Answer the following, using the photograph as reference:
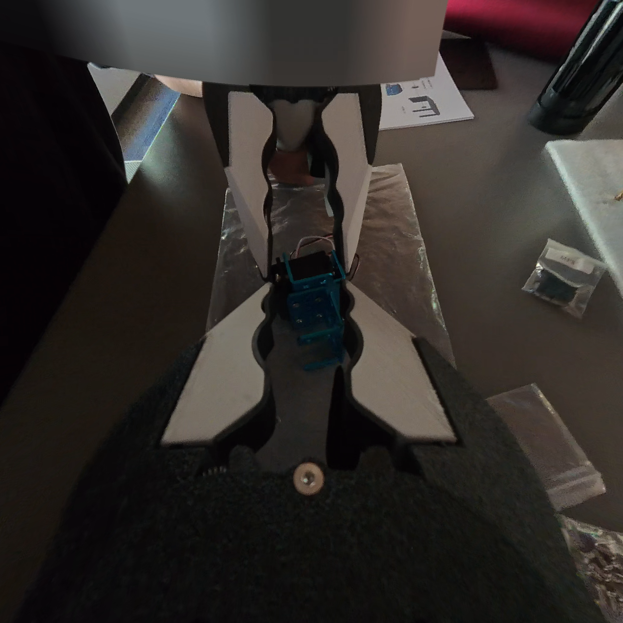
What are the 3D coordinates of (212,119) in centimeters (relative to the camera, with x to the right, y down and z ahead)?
(-5.4, -10.4, 14.1)

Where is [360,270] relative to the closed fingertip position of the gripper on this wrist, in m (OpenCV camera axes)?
(0.041, -0.019, 0.061)

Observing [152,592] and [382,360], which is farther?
[382,360]

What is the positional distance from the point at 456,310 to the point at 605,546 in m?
0.138

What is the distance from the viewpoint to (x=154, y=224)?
9.91 inches

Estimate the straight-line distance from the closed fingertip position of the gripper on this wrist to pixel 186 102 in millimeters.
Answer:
367

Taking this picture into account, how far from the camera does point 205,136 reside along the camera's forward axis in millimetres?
310

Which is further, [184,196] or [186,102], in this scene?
[186,102]

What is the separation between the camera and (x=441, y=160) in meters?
0.265

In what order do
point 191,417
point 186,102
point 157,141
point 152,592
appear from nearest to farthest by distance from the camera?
point 152,592, point 191,417, point 157,141, point 186,102

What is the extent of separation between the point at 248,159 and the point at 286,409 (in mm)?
150

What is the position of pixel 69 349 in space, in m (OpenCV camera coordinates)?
(-0.184, 0.029, 0.199)

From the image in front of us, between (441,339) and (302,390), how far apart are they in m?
0.103

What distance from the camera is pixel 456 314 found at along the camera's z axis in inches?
7.52

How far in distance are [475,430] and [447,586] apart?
3.4cm

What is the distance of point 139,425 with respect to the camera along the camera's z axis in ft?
0.214

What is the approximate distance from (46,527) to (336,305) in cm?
20.9

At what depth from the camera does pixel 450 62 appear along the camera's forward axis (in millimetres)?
343

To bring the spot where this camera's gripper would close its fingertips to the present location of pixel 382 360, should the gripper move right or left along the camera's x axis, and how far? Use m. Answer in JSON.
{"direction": "right", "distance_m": 0.024}

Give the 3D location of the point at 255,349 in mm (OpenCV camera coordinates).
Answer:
(-19, 13, 88)

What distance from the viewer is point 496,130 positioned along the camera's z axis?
280 mm

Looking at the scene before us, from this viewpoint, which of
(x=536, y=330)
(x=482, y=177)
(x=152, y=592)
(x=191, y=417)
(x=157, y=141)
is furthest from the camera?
(x=157, y=141)

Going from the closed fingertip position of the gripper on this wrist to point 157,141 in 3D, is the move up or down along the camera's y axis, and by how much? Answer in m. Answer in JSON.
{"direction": "up", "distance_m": 0.187}

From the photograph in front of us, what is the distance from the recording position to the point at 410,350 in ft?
0.287

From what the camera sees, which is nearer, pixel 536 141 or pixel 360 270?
pixel 360 270

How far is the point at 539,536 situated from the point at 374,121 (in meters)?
0.183

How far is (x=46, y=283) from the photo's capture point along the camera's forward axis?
0.704 feet
